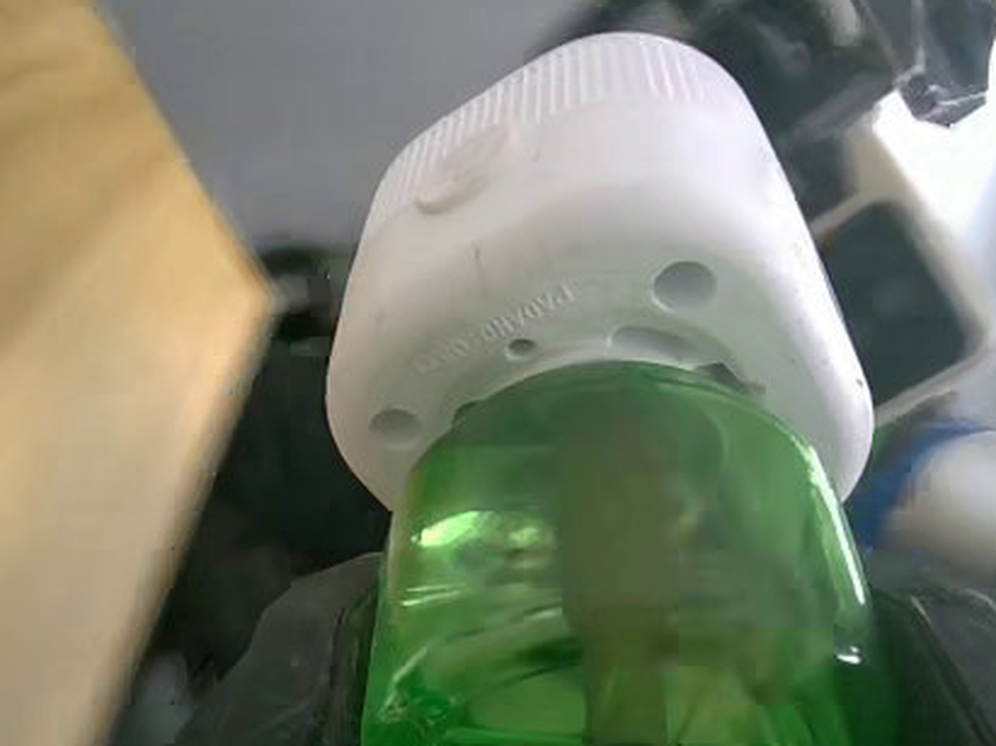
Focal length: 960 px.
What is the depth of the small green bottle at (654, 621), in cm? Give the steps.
True span ≈ 3.8 cm
Opposite edges: (379, 621), (871, 621)
Span in pixels = 871 − 379 = 492 px
Distance from the camera = focal length × true span ÷ span in pixels = 960 × 3.8 ÷ 492 = 7.4 cm
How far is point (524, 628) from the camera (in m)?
0.07
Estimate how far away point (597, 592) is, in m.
0.07
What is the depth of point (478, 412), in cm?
8.9
